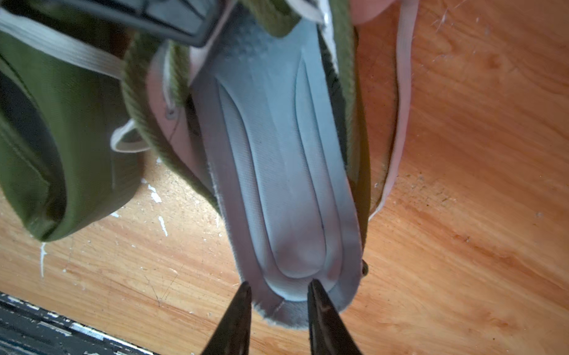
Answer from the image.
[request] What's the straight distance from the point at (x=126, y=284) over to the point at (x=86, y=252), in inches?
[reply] Around 1.8in.
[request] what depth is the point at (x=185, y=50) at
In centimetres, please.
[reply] The depth is 6.6cm.
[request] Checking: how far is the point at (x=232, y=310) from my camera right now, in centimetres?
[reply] The depth is 7.7cm.
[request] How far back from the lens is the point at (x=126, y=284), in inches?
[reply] Close to 8.1in.
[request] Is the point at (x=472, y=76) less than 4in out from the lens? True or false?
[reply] false
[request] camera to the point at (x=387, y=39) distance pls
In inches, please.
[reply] It's 5.6in away.
